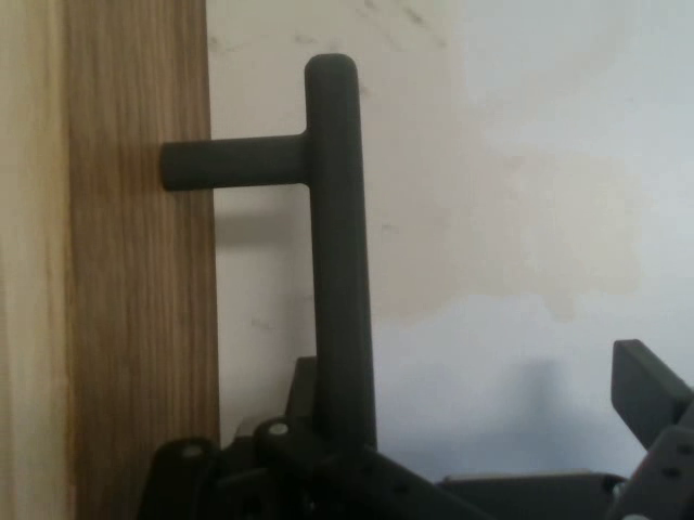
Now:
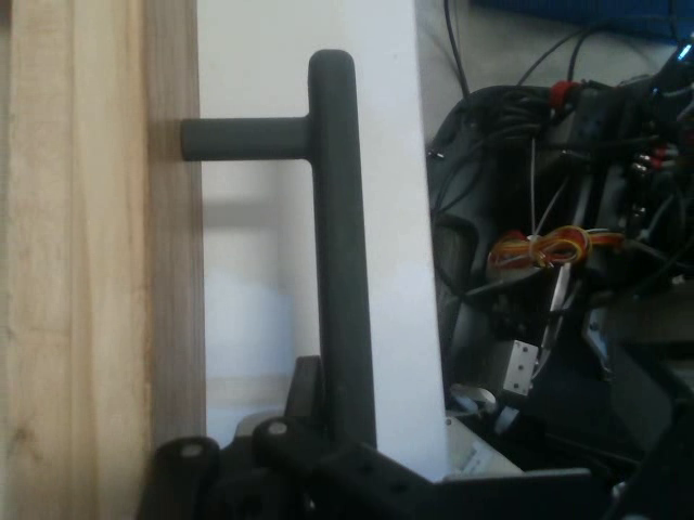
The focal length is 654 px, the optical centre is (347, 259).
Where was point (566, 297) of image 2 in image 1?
out of view
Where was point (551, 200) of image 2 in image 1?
out of view
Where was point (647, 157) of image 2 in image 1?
out of view
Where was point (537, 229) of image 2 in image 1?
out of view
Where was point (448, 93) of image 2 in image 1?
out of view
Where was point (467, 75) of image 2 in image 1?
out of view
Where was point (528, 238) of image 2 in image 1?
out of view
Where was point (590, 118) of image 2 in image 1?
out of view
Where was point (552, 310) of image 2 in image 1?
out of view
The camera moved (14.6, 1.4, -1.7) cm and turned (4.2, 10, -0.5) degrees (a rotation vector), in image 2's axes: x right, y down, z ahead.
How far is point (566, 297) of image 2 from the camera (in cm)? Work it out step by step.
Same point in image 1: out of view, so can't triangulate
Depth by eye ≈ 55.6 cm
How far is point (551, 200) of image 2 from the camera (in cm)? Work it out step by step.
Same point in image 1: out of view, so can't triangulate
Depth by eye ≈ 57.6 cm
